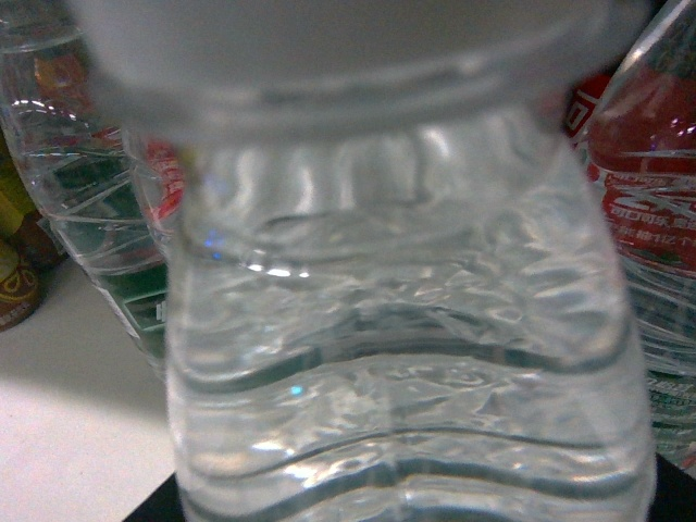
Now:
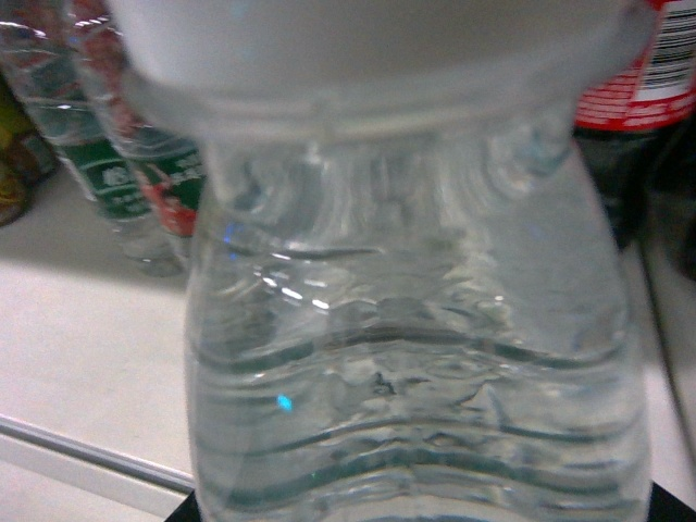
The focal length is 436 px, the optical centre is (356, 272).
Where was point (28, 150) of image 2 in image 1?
[43, 231]
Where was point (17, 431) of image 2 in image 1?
out of view
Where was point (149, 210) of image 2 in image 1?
hidden
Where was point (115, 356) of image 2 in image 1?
out of view
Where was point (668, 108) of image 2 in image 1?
out of view
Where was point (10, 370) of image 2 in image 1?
out of view
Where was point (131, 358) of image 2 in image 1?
out of view
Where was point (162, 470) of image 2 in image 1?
out of view
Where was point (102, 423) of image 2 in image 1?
out of view
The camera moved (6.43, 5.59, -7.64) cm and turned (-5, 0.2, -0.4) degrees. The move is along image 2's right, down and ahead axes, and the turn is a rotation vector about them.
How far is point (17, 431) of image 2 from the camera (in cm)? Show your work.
Match in image 1: out of view, so can't triangulate
Estimated depth: about 26.2 cm
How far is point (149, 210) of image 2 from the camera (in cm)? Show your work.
Match in image 1: hidden, so can't triangulate
Estimated depth: about 27.9 cm
